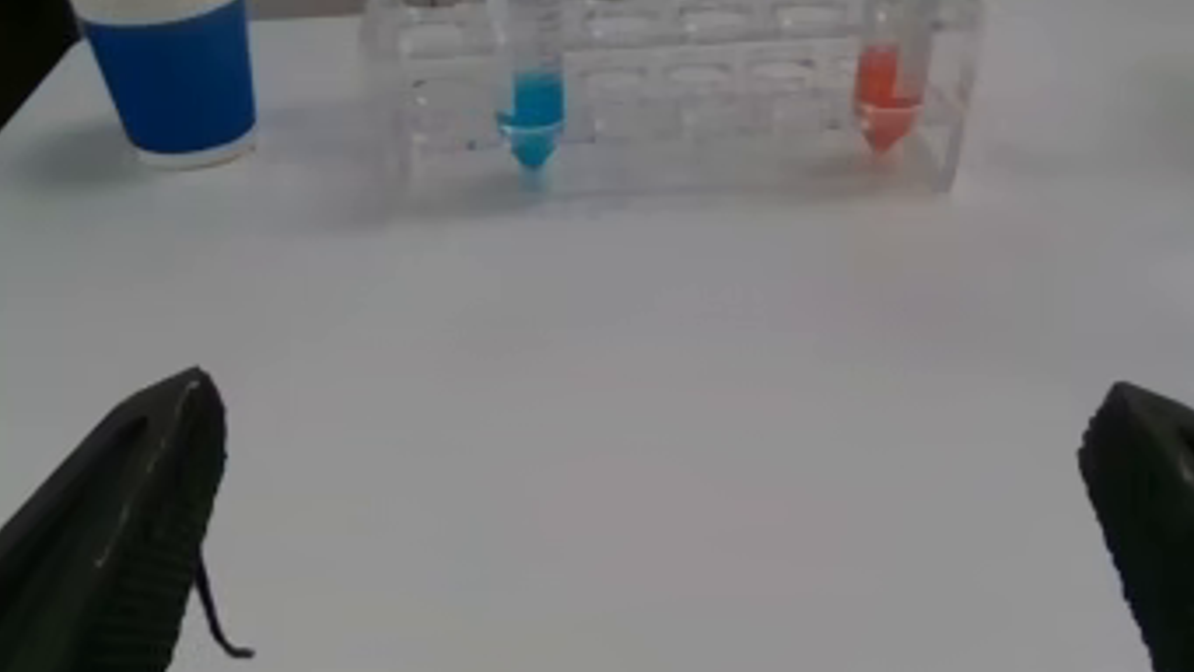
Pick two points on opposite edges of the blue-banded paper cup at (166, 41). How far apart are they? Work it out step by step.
Physical size ≈ 6.4 cm
Edges: (92, 48), (246, 35)
Size in the image = √((246 − 92)² + (48 − 35)²) = 155 px
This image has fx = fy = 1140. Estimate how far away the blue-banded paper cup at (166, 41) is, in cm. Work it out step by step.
Depth = focal length × physical size / size in the image = 1140 × 6.4 / 155 = 47.1 cm
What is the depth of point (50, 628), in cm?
8.2
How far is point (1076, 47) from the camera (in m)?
0.574
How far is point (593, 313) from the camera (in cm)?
40.7
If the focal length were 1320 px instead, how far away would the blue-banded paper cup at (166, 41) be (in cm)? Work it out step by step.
Depth = focal length × physical size / size in the image = 1320 × 6.4 / 155 = 54.5 cm
